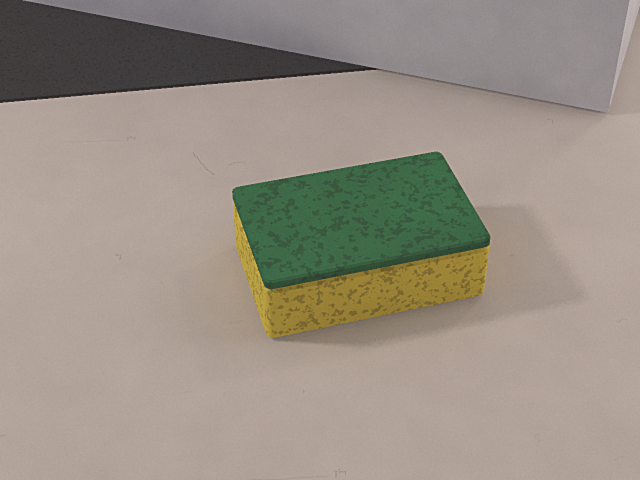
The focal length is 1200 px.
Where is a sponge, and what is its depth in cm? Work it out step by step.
Pixel: (358, 243)
Edge pixels: (242, 265), (478, 216)
Span in the image = sqrt((478 - 242)^2 + (265 - 216)^2) = 241 px
Real span ≈ 12.1 cm
Depth = focal length * real span / span in the image = 1200 * 12.1 / 241 = 60.2 cm
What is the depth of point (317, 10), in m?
0.749
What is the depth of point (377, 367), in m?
0.575
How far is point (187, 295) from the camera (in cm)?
61.2
